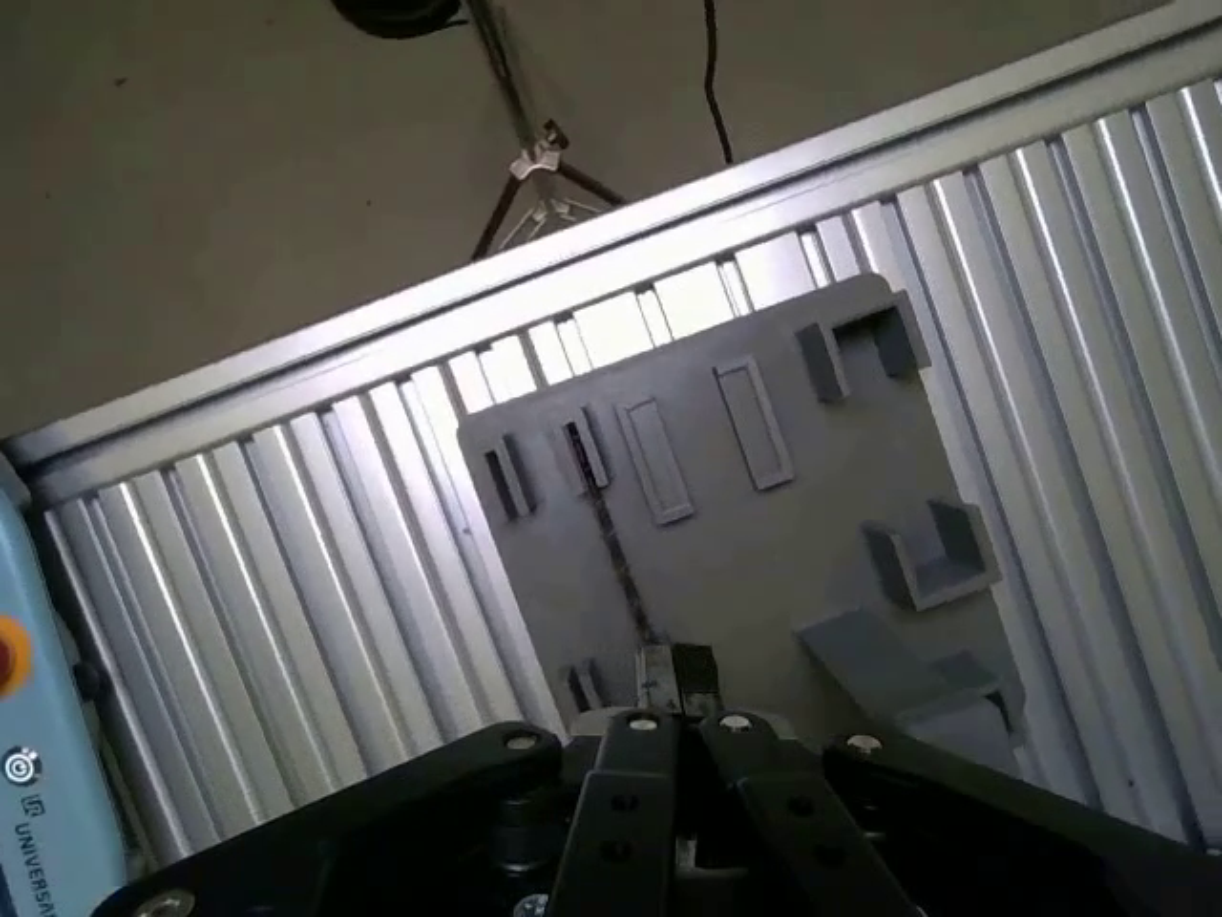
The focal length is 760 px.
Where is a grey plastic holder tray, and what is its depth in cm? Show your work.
Location: (770, 469)
Endpoints: (531, 632), (953, 491)
Size in the image = sqrt((953 - 531)^2 + (632 - 491)^2) = 445 px
Physical size ≈ 20.3 cm
Depth = focal length * physical size / size in the image = 760 * 20.3 / 445 = 34.7 cm
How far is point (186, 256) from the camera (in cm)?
112.7
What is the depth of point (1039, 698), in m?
0.353
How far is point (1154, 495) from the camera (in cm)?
34.7
